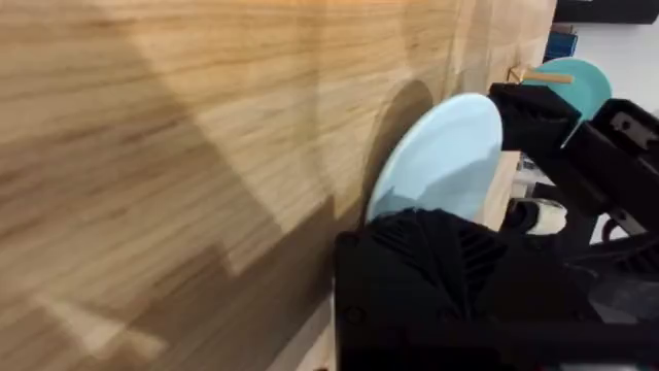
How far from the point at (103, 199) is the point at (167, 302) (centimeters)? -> 3
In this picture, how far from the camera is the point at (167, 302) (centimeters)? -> 9
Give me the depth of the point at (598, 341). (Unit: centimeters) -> 10
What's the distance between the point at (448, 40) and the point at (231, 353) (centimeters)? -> 22
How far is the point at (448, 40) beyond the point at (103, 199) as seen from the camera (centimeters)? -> 16
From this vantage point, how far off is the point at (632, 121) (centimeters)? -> 24
